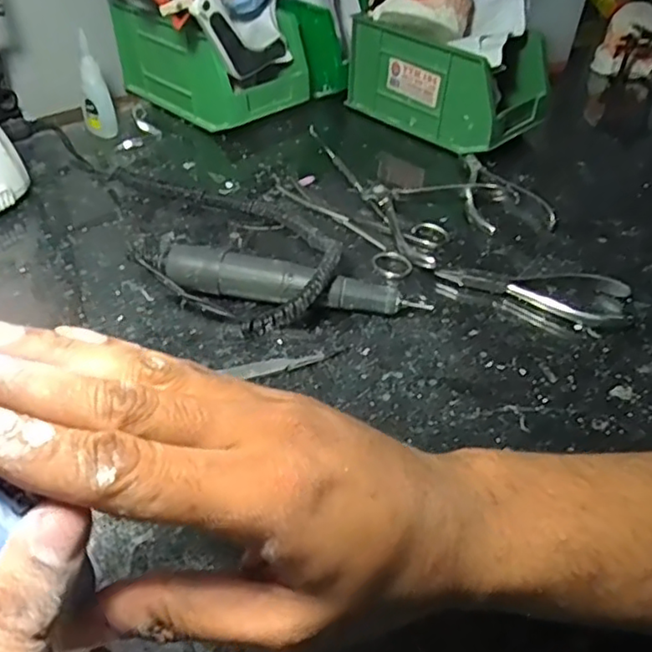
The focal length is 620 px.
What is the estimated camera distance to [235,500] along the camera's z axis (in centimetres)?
16.4

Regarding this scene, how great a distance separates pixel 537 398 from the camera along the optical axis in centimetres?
34.9

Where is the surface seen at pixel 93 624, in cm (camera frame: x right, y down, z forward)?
(-6.6, 8.5, 17.7)

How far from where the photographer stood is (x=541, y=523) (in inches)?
8.37

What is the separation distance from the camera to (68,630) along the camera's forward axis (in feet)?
0.58

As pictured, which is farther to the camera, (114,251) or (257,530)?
(114,251)

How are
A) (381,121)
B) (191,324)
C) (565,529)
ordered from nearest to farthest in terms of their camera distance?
(565,529) < (191,324) < (381,121)

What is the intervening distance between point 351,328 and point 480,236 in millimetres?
148

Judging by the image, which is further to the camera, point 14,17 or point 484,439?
point 14,17

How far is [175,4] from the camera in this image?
0.47 metres

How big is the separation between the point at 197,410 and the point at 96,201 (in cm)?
35.7

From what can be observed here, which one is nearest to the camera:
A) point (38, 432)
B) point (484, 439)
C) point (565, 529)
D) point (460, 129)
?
point (38, 432)

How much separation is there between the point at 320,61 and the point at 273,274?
33.3 cm

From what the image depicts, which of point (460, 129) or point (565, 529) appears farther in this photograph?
point (460, 129)

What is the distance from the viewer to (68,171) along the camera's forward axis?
0.51 meters

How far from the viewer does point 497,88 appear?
1.958 ft

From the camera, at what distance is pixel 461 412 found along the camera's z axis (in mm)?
339

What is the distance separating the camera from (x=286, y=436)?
183 millimetres

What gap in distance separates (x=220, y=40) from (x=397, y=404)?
1.083ft

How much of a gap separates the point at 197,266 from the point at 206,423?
0.735ft

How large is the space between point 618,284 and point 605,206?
10.7 cm

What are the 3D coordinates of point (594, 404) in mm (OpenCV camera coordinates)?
(150, 44, 347)

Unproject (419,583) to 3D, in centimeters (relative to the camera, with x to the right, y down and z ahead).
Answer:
(2.9, 7.9, 19.1)
